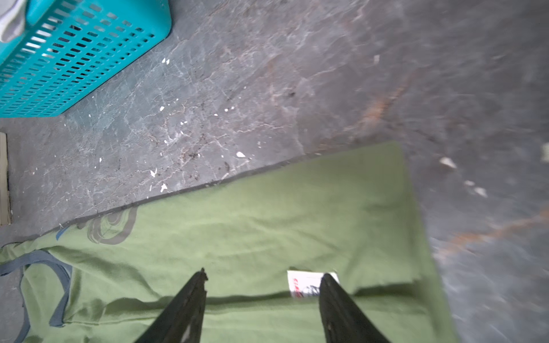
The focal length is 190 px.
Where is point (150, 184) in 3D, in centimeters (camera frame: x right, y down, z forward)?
(-14.2, 1.5, 23.8)

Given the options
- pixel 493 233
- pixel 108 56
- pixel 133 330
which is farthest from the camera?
pixel 133 330

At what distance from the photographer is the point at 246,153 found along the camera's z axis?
18.9 cm

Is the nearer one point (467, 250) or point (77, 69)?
point (467, 250)

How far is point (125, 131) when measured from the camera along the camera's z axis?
0.26 metres

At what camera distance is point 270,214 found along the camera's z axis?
0.583 feet

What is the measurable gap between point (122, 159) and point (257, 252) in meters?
0.22

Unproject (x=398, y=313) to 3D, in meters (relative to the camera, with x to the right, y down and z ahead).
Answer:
(0.098, 0.097, 0.141)

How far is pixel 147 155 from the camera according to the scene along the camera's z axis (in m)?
0.24

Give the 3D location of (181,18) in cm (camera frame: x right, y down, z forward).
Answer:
(-9.7, -16.6, 22.2)

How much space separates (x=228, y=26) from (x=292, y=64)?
0.08 metres

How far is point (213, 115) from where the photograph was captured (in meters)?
0.20

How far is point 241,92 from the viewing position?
0.19m

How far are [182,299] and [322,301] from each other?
0.06m

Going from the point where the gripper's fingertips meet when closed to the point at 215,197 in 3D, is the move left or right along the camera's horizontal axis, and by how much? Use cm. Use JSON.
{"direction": "left", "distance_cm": 5.3}

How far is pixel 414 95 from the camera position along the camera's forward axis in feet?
0.46

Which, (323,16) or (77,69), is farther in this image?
(77,69)

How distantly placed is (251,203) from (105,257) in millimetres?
232

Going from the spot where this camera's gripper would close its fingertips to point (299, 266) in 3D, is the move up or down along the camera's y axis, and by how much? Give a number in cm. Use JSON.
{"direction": "down", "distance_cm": 2.7}

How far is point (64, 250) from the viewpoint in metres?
0.29

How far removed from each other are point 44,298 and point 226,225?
0.41 m

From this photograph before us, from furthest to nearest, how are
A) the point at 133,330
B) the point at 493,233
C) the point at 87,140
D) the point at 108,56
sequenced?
the point at 87,140
the point at 133,330
the point at 108,56
the point at 493,233

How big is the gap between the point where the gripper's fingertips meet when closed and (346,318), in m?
0.04

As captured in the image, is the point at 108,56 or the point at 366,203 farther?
the point at 108,56

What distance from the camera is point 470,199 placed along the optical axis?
0.419 feet

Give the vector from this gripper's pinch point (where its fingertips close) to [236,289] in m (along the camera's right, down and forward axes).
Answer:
(-0.030, 0.058, 0.095)
